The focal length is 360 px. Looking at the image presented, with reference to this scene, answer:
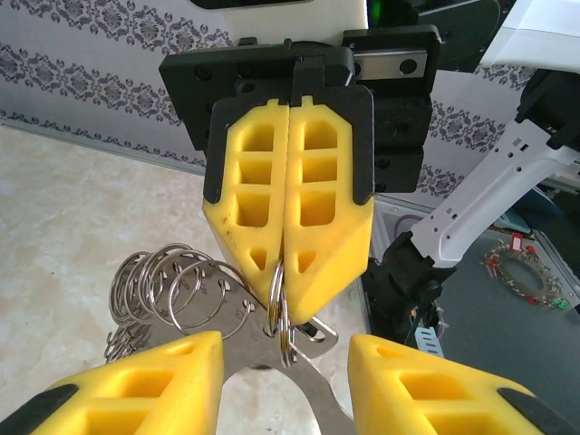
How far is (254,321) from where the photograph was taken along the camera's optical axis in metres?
0.110

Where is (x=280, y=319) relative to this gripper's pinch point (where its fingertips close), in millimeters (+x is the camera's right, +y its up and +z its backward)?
(-2, 7, -3)

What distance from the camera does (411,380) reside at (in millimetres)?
72

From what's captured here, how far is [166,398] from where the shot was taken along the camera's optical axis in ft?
0.202

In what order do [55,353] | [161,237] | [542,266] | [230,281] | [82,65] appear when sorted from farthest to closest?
[542,266]
[82,65]
[161,237]
[55,353]
[230,281]

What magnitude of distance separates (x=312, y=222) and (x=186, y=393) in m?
0.062

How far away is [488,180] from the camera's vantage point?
410mm

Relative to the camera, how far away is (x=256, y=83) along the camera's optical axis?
126 mm

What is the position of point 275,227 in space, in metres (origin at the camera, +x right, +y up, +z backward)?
(-0.003, -0.002, -0.102)

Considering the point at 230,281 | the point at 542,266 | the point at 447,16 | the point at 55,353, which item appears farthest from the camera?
the point at 542,266

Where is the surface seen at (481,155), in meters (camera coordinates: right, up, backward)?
(0.422, 0.139, -0.754)

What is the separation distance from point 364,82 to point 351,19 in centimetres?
2.3

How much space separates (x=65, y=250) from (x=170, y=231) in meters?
0.146

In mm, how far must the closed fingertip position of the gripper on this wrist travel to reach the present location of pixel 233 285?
28

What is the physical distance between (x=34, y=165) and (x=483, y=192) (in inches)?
26.17

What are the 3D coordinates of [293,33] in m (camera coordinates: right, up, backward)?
(0.003, 0.071, -0.134)

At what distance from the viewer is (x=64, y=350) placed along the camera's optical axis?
396 millimetres

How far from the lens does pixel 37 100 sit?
68.0cm

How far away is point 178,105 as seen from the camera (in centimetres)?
14.3

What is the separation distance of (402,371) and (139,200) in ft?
1.926

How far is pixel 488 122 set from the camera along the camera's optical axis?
70.4 cm

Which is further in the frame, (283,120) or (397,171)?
(397,171)

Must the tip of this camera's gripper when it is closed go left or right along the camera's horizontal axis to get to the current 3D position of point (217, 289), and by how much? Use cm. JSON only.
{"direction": "left", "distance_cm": 2.2}

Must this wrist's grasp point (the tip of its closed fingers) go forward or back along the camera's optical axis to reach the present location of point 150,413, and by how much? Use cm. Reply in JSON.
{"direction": "back", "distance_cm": 3.6}

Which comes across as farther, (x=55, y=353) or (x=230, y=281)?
(x=55, y=353)

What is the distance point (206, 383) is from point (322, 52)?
107 millimetres

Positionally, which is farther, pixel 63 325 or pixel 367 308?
pixel 367 308
